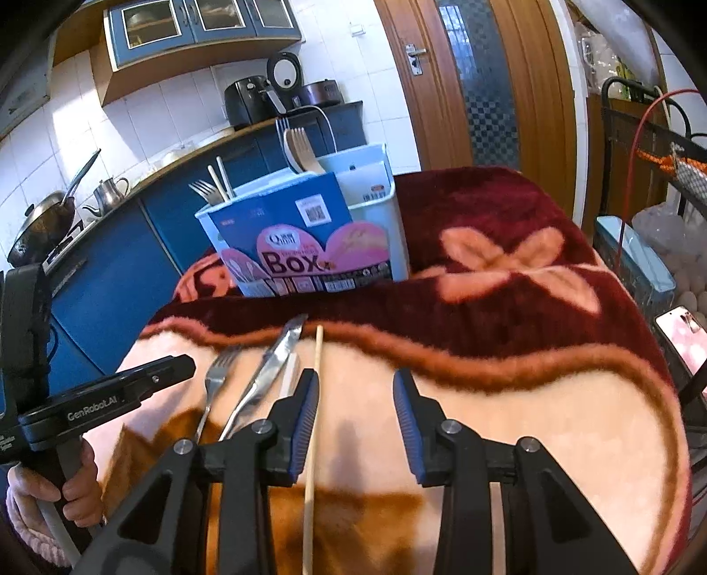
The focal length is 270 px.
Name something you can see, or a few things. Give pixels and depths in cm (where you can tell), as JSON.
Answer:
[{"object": "wooden chopstick", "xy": [310, 486], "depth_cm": 12.1}, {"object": "light blue utensil box", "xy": [380, 212], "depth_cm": 19.9}, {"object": "steel fork", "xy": [216, 376], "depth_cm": 19.6}, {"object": "white chopstick", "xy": [289, 376], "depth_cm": 18.1}, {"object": "wooden door", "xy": [464, 79]}, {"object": "wire rack", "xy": [654, 146]}]

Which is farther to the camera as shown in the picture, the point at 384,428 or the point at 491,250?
the point at 491,250

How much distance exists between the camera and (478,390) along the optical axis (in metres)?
0.140

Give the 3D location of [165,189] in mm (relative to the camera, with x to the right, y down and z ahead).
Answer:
(-524, -327, 564)

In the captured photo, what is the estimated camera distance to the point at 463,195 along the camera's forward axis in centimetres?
33.3

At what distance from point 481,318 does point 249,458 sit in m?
0.168

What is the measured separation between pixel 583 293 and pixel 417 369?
152 millimetres

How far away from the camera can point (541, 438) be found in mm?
106

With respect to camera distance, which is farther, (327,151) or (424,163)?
(424,163)

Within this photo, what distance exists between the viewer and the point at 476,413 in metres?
0.131

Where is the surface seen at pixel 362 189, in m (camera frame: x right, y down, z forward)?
(0.008, -0.110, 0.239)

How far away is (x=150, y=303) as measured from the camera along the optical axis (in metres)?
0.600

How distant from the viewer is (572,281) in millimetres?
170

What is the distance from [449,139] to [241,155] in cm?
100.2

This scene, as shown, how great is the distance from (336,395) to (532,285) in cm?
17.1

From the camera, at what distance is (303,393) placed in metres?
0.101

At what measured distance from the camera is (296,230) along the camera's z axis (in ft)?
0.651

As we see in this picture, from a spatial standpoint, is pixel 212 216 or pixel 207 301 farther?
pixel 207 301
